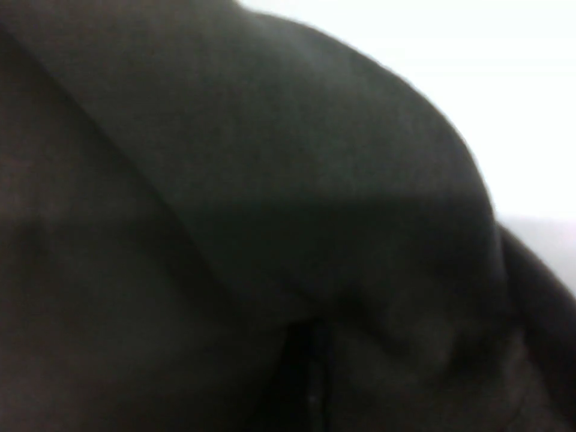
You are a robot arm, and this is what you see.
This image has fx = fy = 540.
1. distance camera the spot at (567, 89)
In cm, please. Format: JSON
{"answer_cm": 12.2}
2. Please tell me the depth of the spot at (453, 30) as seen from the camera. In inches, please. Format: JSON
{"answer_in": 4.8}
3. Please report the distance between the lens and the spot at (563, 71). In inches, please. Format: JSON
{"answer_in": 4.8}
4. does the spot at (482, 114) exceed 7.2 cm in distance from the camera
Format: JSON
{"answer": true}
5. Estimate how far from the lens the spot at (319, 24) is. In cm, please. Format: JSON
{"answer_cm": 12.5}
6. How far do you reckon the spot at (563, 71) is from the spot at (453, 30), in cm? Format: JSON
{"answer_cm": 2.5}
